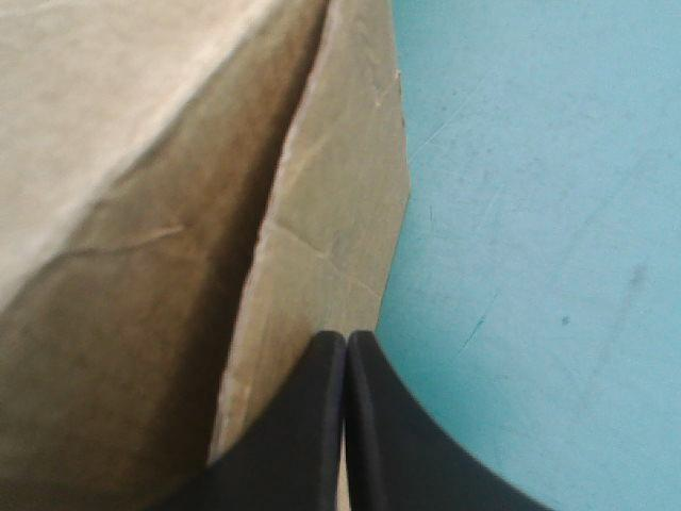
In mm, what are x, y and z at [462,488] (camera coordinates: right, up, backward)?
(15, -31, -64)

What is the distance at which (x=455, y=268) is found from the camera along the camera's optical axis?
0.251m

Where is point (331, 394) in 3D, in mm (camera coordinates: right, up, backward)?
(-1, -28, -90)

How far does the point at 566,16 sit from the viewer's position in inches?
10.41

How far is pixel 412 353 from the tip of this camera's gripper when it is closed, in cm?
13.1

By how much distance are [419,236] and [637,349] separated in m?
0.107

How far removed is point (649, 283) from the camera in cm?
23.9

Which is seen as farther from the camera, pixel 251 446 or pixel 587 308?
pixel 587 308

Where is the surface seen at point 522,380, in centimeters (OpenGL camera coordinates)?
(8.3, -6.7, -23.8)

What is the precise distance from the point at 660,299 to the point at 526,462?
3.70 inches

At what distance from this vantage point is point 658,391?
23.1 centimetres

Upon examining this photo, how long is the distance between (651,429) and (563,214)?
0.100 meters

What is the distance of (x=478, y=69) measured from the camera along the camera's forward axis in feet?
0.874

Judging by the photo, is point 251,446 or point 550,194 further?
point 550,194

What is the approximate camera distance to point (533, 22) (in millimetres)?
266

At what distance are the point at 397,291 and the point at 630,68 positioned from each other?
6.12 inches

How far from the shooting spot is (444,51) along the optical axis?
10.66 inches

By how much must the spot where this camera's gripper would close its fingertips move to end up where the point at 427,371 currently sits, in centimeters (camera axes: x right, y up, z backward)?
(3.9, -3.3, -12.2)

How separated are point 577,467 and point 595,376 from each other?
0.131 feet

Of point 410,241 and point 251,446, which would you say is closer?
point 251,446

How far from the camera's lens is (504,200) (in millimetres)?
254

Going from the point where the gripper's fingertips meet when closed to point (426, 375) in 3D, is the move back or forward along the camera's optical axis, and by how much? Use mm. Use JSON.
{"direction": "forward", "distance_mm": 122}

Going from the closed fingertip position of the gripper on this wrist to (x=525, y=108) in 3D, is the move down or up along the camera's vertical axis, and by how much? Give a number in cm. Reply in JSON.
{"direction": "up", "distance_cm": 9.2}

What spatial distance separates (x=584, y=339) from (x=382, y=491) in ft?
0.674

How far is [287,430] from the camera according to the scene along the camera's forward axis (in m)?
0.078
